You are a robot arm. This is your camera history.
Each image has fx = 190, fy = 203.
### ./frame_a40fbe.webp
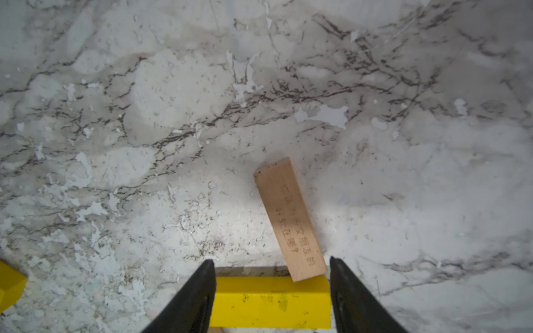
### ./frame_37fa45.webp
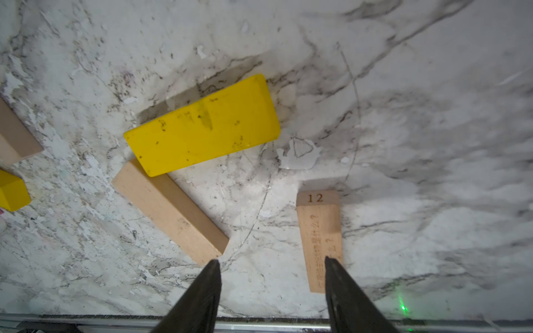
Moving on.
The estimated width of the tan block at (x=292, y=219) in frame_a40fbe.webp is 0.024 m.
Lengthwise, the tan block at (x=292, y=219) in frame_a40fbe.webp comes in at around 0.077 m.
